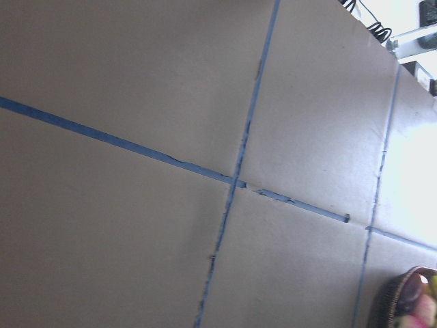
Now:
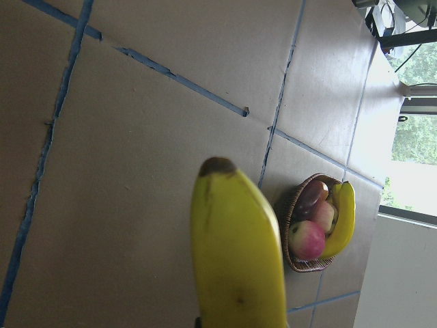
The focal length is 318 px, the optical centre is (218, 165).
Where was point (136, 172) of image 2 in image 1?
[266, 285]
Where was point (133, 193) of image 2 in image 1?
[263, 303]
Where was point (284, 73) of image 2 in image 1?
[377, 177]
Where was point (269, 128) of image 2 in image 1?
[367, 228]
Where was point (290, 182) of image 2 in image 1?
[388, 274]
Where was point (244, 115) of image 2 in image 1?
[346, 221]
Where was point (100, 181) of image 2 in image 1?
[242, 296]
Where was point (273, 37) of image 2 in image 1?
[367, 149]
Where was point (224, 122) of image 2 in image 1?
[330, 231]
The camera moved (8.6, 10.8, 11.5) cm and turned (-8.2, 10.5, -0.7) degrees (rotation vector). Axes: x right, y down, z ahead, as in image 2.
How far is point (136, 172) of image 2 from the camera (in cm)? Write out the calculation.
In image 1: (266, 285)
Lens distortion: small
Without the rotation = (266, 285) rotated by (8.2, -10.5, 0.7) degrees = (205, 235)
Disparity in x = 205 - 136 = 69 px
Pixels from centre = 205 - 218 = -13 px
Depth = (focal length * move right - pixels from centre * move ahead) / disparity = (318 * 8.6 - (-13) * 11.5) / 69 = (2734.8 - (-149.5)) / 69 = 2884.3 / 69 = 41.8 cm
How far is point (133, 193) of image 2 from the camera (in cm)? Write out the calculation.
In image 1: (263, 303)
Lens distortion: small
Without the rotation = (263, 303) rotated by (8.2, -10.5, 0.7) degrees = (202, 251)
Disparity in x = 202 - 133 = 69 px
Pixels from centre = 202 - 218 = -16 px
Depth = (focal length * move right - pixels from centre * move ahead) / disparity = (318 * 8.6 - (-16) * 11.5) / 69 = (2734.8 - (-184)) / 69 = 2918.8 / 69 = 42.3 cm
